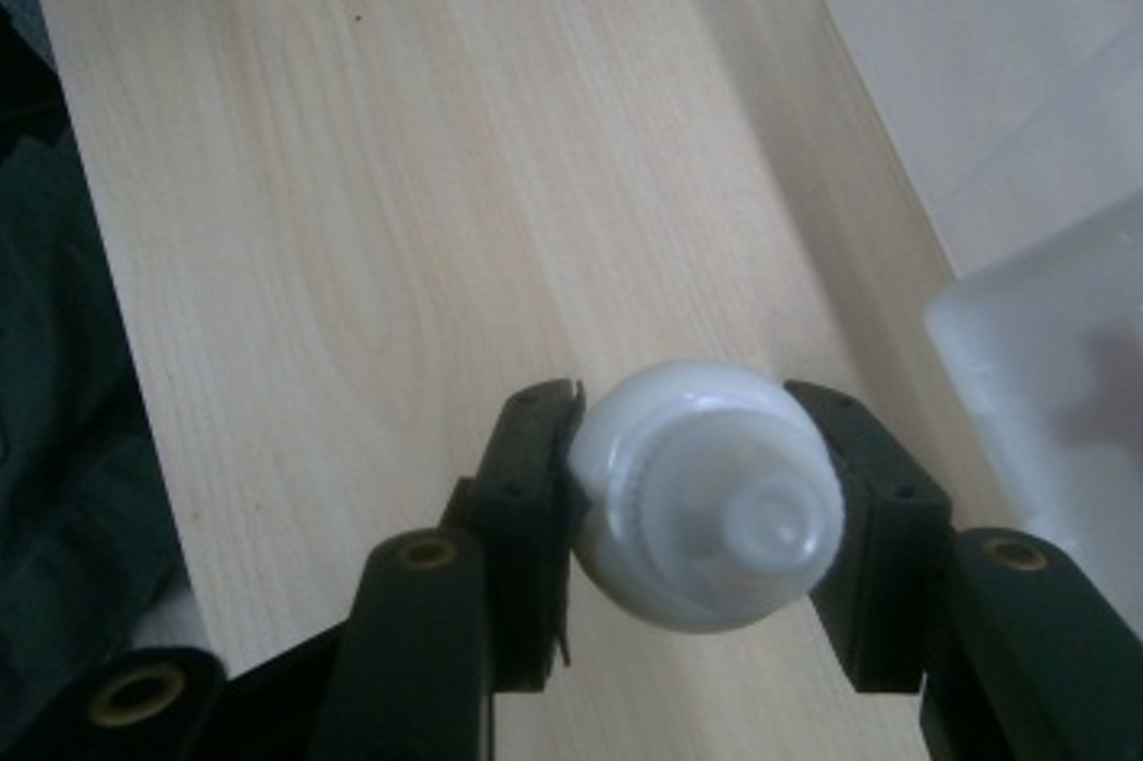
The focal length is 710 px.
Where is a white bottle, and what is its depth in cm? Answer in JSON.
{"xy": [701, 461], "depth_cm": 7.4}
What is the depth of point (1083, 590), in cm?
6.4
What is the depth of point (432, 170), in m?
0.193
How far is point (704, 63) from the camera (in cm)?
19.7
